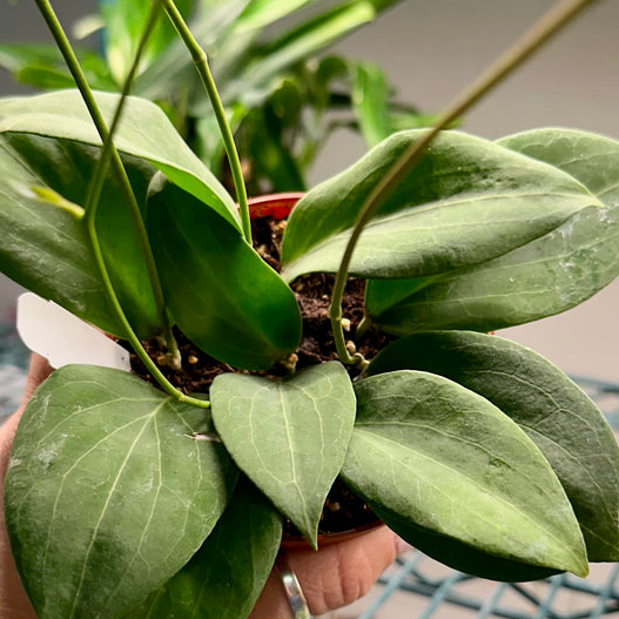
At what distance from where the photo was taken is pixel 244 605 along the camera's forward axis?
0.30 meters

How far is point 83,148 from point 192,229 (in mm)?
61

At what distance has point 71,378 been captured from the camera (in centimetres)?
31

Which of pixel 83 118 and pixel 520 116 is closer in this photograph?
pixel 83 118

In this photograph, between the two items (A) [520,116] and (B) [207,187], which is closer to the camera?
(B) [207,187]

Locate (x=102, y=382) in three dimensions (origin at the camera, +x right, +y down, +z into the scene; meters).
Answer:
(-0.08, 0.03, 0.31)

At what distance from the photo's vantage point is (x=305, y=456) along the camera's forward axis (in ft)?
0.90

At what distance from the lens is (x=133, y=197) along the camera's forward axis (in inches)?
11.0

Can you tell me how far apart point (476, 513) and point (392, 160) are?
0.48 ft

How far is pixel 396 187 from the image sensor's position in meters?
0.35

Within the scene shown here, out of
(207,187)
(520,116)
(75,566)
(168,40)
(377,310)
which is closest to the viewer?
(75,566)

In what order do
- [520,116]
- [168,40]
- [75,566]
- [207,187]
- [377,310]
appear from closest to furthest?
[75,566], [207,187], [377,310], [168,40], [520,116]

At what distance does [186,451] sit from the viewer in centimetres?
30

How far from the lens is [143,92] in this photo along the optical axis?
740mm

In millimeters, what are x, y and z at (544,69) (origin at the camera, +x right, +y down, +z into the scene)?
(309, -313, 1142)

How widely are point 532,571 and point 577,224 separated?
0.15m

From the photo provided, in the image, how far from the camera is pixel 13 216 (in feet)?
1.07

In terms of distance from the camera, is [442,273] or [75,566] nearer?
[75,566]

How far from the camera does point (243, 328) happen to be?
340mm

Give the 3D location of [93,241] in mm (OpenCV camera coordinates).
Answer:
(-66, -21, 261)

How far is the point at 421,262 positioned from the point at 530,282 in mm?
63

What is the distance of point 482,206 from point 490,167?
21 millimetres

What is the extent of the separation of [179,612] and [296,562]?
59 mm
